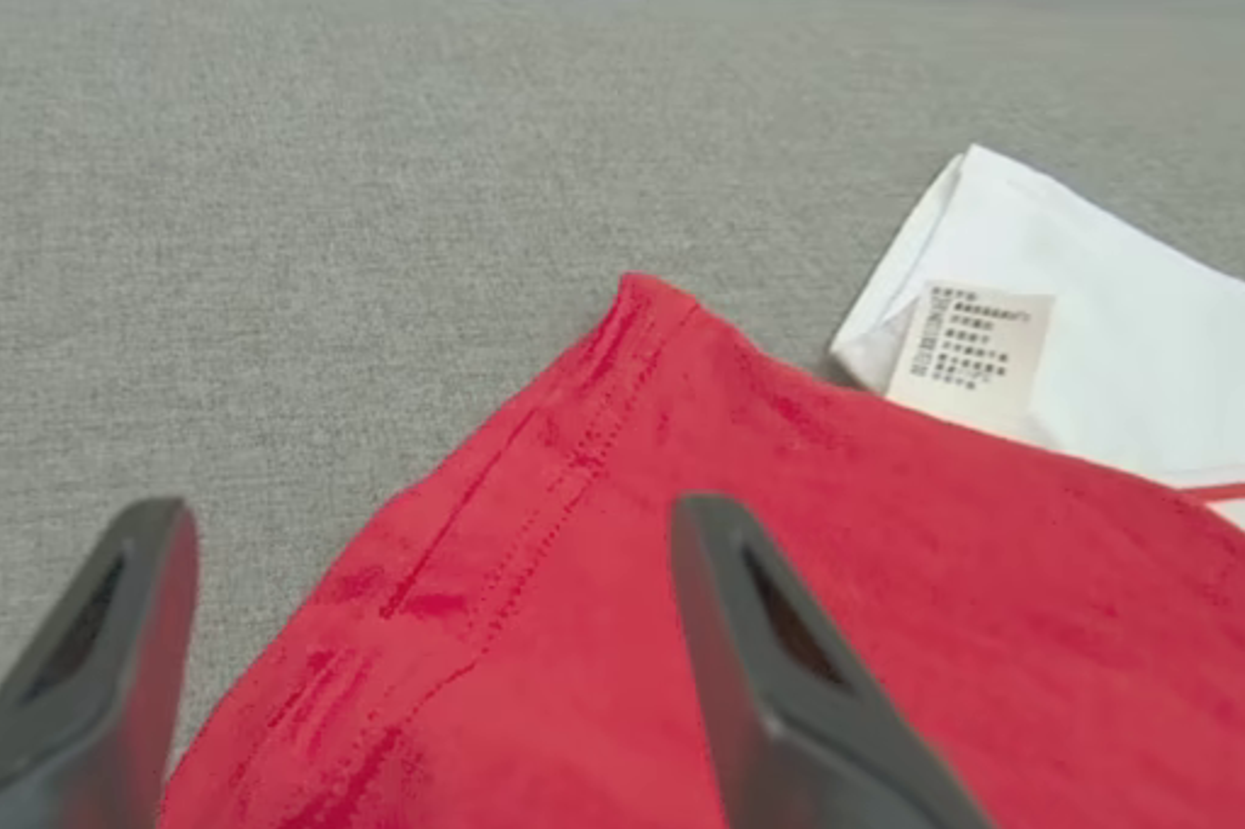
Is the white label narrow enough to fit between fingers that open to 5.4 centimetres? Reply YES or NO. YES
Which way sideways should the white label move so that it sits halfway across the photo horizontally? Left
